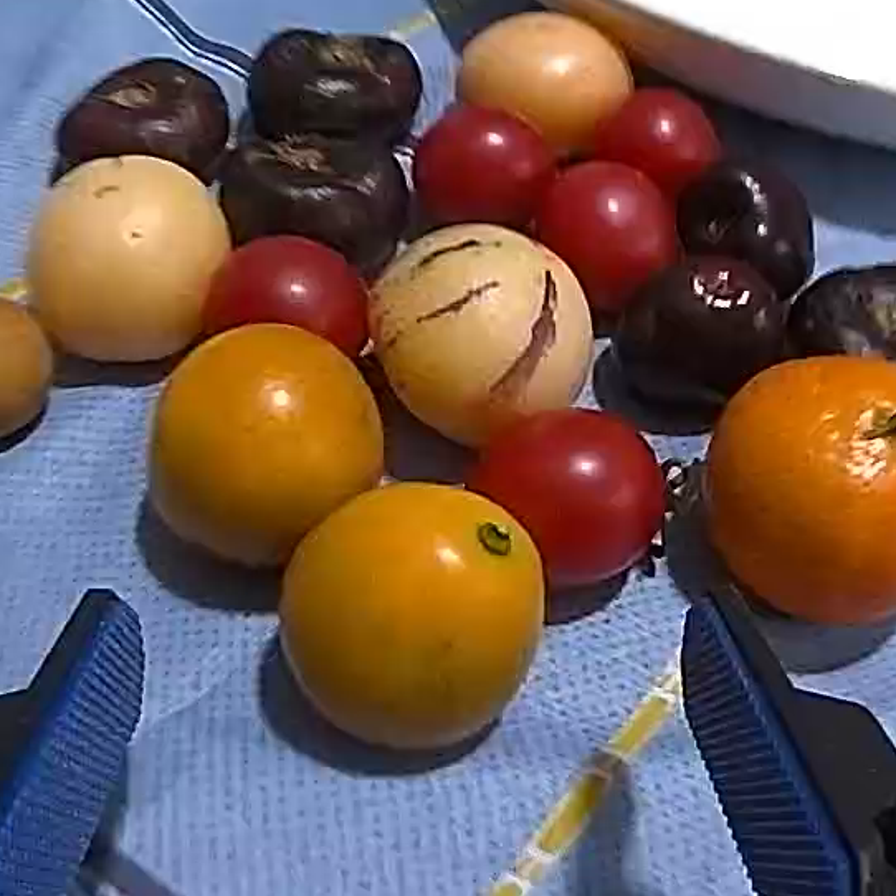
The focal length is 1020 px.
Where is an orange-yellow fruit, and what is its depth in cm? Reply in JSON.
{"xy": [412, 614], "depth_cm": 12.6}
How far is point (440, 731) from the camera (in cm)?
13.0
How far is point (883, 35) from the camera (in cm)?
29.2
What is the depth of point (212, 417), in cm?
15.1
